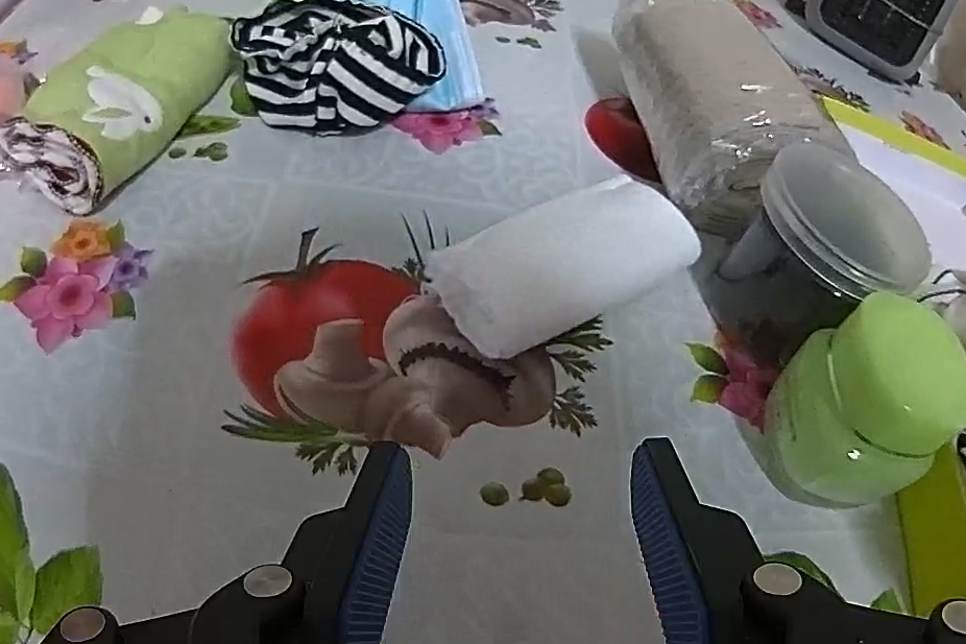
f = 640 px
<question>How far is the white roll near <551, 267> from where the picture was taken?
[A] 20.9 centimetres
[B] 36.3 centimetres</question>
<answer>[A] 20.9 centimetres</answer>
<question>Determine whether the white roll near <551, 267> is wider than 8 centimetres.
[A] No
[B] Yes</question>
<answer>[A] No</answer>
